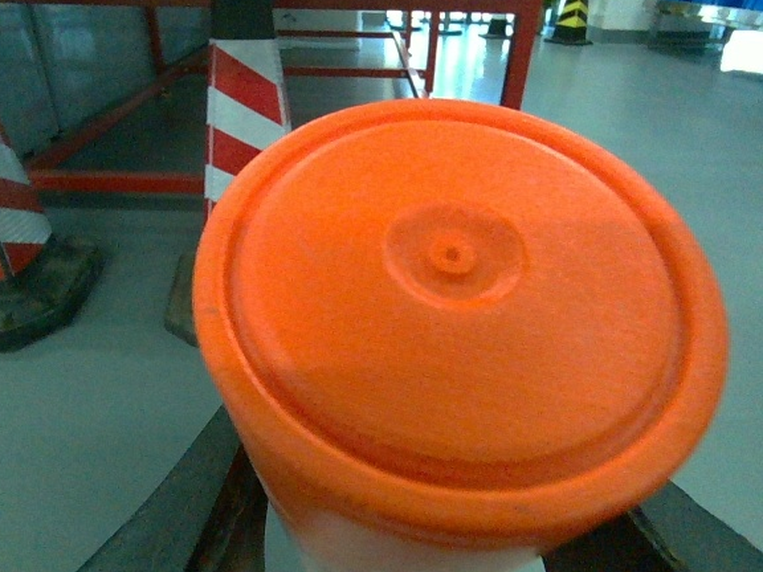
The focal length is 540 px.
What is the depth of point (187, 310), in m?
1.01
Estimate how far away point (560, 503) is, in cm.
6.4
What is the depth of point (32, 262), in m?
1.03
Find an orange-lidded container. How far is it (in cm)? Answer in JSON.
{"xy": [458, 310], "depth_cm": 6.3}
